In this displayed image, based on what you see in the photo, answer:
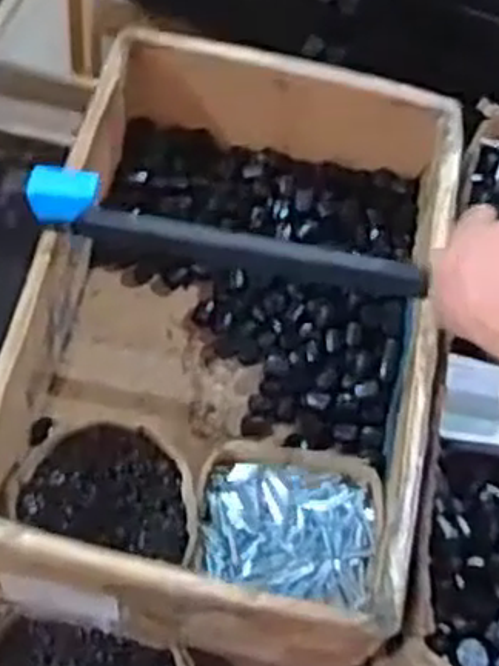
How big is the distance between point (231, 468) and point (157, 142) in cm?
37.5

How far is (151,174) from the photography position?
108.0cm

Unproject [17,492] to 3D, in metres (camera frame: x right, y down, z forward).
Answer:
(-0.196, 0.135, 0.885)

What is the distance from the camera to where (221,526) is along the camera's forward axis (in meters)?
0.897

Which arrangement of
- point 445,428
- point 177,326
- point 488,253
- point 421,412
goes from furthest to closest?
point 177,326 > point 445,428 > point 421,412 > point 488,253

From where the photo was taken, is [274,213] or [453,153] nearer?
[453,153]

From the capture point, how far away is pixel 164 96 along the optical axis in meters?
1.093

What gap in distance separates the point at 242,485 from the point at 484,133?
1.429 feet

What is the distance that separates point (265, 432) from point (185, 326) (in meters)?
0.139

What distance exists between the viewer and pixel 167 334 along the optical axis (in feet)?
3.467

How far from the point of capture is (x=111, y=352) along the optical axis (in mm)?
1047

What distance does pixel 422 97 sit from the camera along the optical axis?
1006mm

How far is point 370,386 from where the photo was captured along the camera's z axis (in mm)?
1002

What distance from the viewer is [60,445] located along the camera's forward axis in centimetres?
92.5

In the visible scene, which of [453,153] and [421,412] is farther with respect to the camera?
[453,153]

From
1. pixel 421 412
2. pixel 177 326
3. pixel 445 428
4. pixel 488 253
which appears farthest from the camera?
pixel 177 326

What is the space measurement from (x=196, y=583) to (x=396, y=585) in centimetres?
14.7

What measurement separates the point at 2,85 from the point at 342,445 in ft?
2.124

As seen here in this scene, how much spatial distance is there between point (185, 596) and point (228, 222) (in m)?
0.422

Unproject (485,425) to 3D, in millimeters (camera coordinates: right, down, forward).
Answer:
(211, 82, 962)

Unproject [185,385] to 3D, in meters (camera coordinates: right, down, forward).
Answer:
(-0.063, 0.051, 1.025)

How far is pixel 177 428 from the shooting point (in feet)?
3.281

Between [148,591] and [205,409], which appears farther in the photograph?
[205,409]
